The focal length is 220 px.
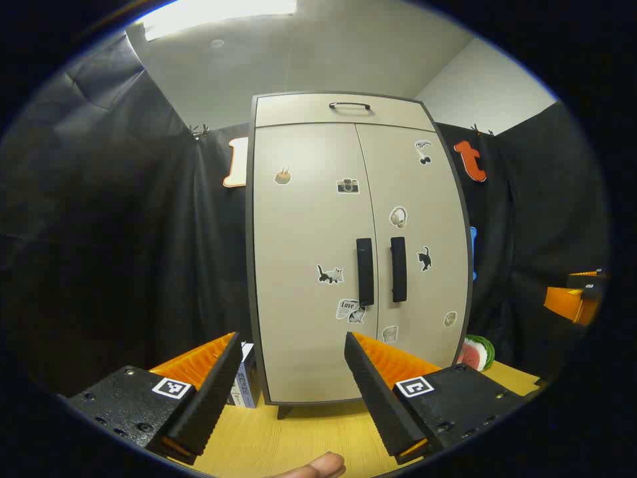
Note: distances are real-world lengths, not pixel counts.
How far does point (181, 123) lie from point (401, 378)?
3.635 ft

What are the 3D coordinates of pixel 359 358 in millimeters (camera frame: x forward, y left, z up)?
(109, -28, -82)

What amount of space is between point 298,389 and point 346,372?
0.394 ft

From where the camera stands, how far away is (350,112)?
17.62 inches

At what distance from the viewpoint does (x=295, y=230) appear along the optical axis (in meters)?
0.407

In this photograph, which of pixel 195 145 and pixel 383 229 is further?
pixel 195 145

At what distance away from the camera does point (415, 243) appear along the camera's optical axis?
40.5 cm

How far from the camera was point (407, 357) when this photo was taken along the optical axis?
0.326 feet

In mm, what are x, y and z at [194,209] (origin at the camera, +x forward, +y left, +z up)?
(789, 528, 148)

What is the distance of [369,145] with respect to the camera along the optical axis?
42.5cm

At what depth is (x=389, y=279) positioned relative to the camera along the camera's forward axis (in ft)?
1.319

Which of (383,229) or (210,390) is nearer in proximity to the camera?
(210,390)

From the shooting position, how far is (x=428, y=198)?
0.415 m

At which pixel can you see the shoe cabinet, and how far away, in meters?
(307, 345), 0.388 meters

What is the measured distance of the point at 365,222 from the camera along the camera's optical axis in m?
0.411

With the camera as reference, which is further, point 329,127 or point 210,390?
point 329,127

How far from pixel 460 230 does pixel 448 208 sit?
6.6 cm

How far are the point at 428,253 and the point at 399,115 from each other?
40.2cm
